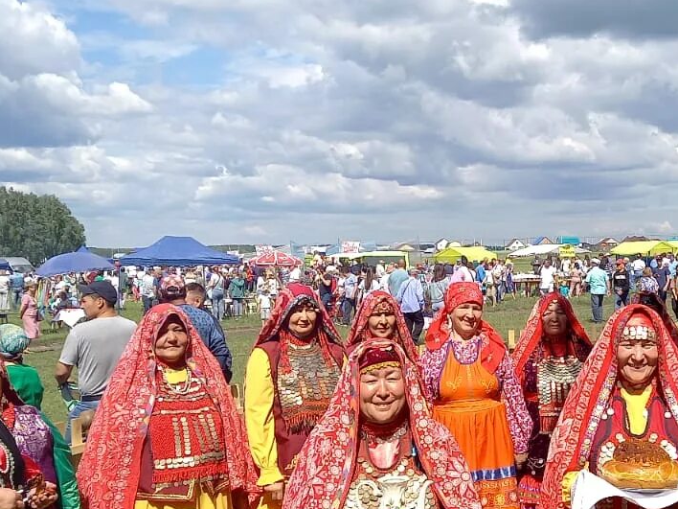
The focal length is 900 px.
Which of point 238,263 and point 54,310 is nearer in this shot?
point 54,310

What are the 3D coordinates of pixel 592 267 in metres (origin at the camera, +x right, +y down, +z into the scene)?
(8.06, 0.43, 27.69)

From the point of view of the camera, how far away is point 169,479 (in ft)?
17.4

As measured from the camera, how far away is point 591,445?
145 inches

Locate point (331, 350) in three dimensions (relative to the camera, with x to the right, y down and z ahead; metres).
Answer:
(-0.03, 0.71, 6.71)

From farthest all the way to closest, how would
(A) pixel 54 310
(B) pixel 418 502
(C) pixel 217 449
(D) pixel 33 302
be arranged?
(A) pixel 54 310, (D) pixel 33 302, (C) pixel 217 449, (B) pixel 418 502

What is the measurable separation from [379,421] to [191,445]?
2.01 m

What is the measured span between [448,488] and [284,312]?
3.16 meters

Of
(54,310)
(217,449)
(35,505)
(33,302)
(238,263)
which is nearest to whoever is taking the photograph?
(35,505)

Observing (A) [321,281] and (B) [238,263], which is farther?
(B) [238,263]

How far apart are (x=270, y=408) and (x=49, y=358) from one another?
18632mm

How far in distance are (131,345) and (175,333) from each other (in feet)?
0.83

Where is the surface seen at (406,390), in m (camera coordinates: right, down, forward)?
(0.29, 0.57, 3.72)

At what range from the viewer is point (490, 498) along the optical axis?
651cm

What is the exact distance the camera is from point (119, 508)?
5.30 meters

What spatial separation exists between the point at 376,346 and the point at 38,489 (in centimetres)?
176

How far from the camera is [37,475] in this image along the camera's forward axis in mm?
4437

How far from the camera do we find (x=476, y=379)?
21.7 feet

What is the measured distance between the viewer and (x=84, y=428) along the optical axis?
9.14 m

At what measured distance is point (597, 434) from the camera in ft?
12.2

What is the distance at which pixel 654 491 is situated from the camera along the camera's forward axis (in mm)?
3331

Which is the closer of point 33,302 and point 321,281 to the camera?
point 33,302

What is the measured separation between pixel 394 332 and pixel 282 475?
4.04ft
